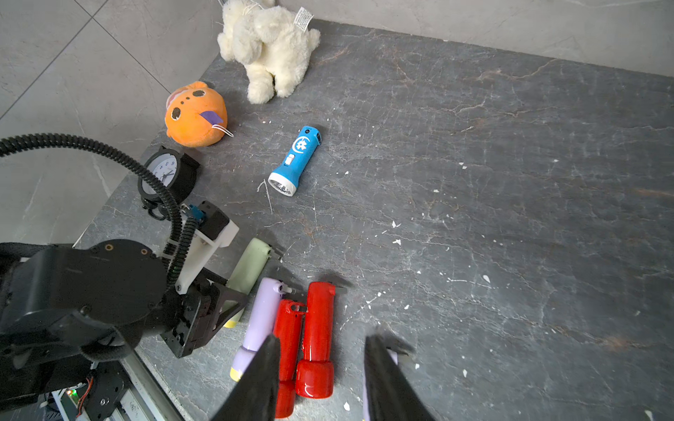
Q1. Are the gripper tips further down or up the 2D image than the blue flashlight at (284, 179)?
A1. down

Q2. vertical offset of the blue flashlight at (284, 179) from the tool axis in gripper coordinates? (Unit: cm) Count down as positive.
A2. 3.5

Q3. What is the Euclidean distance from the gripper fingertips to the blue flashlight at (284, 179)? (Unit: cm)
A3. 29.5

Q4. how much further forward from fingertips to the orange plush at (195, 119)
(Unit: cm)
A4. 38.0

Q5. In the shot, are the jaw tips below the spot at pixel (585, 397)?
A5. no

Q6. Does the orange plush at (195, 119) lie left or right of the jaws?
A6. left

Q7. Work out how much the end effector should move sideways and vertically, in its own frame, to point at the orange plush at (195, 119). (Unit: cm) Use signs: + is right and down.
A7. [-23.4, -3.6]

